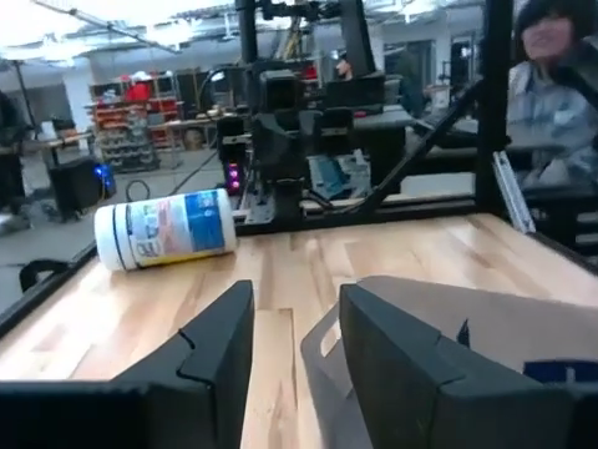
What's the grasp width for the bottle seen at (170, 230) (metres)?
About 0.078 metres.
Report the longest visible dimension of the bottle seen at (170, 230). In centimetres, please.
About 16.4 centimetres.
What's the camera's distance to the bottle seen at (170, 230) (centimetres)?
About 47.4 centimetres.
